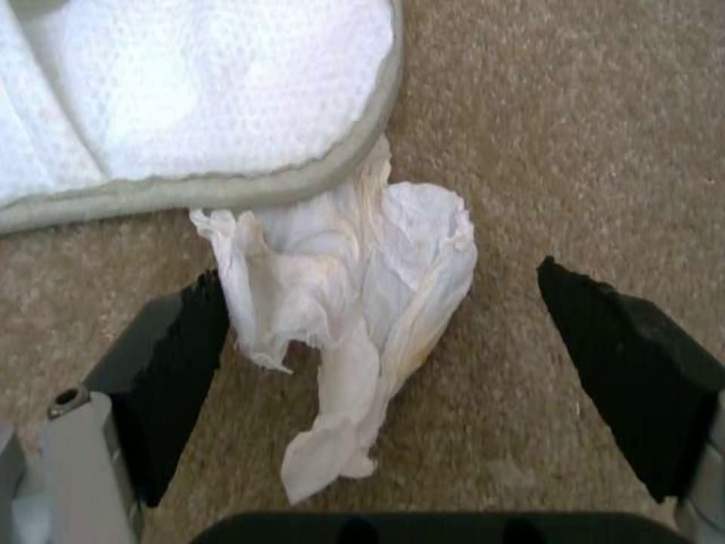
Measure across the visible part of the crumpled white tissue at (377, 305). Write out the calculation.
True size: about 7.9 cm
Opposite edges: (242, 352), (474, 272)
Size in the image = sqrt((474 - 242)^2 + (352 - 272)^2) = 245 px
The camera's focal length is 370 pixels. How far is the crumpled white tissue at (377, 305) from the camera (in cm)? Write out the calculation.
Distance from the camera = focal length * true size / size in the image = 370 * 7.9 / 245 = 11.9 cm
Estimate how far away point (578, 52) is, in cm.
17.3
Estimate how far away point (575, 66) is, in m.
0.171
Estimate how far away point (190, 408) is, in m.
0.091
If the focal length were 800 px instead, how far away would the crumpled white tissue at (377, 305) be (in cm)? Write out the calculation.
Distance from the camera = focal length * true size / size in the image = 800 * 7.9 / 245 = 25.8 cm
